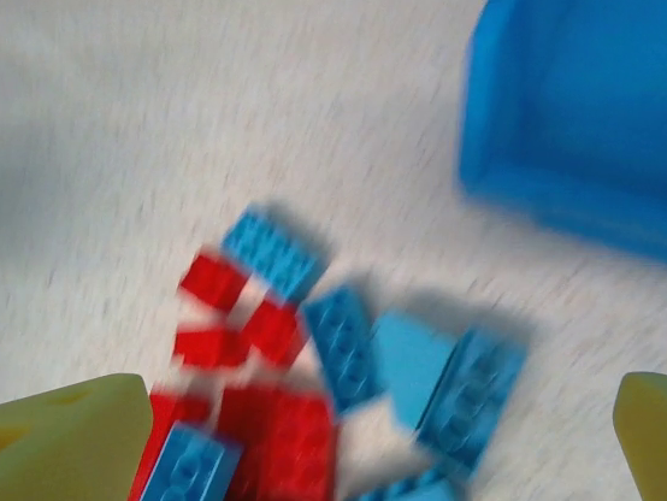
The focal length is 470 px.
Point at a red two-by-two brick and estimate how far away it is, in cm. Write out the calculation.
Position in the image: (212, 280)
Edge pixels: (191, 266), (238, 295)
Span in the image = √((238 − 191)² + (295 − 266)²) = 55 px
Real span ≈ 3.5 cm
Depth = focal length × real span / span in the image = 470 × 3.5 / 55 = 29.9 cm
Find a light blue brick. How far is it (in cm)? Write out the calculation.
Position in the image: (336, 319)
Edge pixels: (327, 295), (364, 401)
Span in the image = √((364 − 327)² + (401 − 295)²) = 112 px
Real span ≈ 6.0 cm
Depth = focal length × real span / span in the image = 470 × 6.0 / 112 = 25.2 cm
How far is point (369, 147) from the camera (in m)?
0.32
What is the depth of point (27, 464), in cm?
6.3
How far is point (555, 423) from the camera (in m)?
0.23
